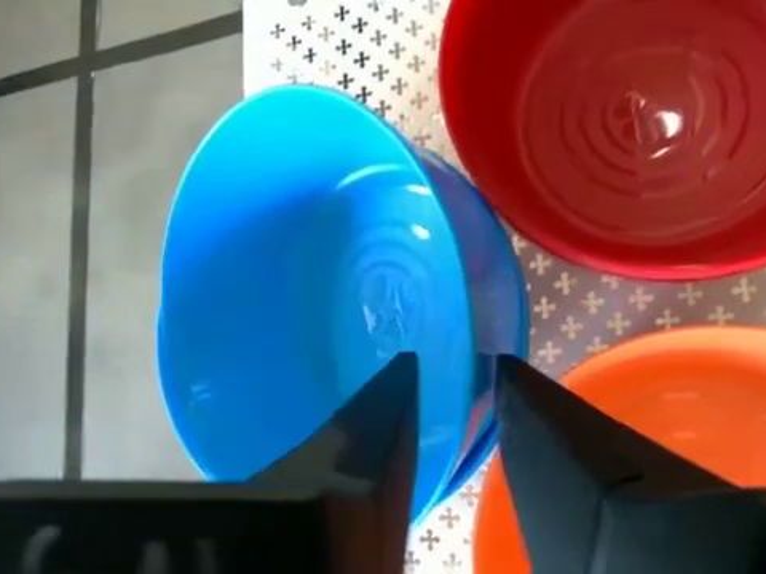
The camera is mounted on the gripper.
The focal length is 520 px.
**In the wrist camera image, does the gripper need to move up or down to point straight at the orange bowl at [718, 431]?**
Down, in the image.

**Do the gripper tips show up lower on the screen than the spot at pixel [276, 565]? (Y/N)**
N.

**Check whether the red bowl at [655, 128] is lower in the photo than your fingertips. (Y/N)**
N.

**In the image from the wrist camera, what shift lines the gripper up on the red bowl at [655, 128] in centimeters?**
Needs 6.6 centimeters to the right and 4.8 centimeters up to point at the red bowl at [655, 128].

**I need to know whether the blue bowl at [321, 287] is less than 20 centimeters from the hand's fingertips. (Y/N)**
Y

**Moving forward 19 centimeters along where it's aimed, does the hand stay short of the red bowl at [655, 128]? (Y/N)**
N

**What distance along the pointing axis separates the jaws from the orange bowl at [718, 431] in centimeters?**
3.2 centimeters or so.

